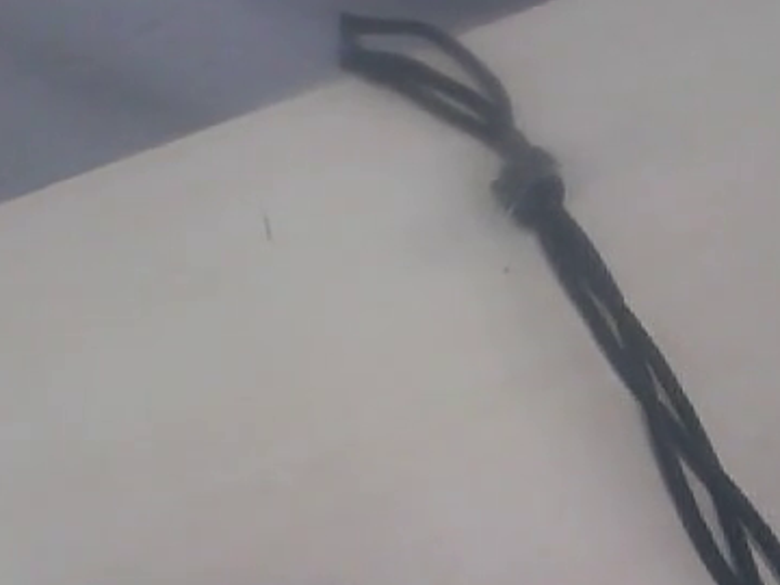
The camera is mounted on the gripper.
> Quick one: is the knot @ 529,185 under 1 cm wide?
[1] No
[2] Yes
[1] No
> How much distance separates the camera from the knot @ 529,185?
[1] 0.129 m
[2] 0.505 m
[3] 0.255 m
[2] 0.505 m
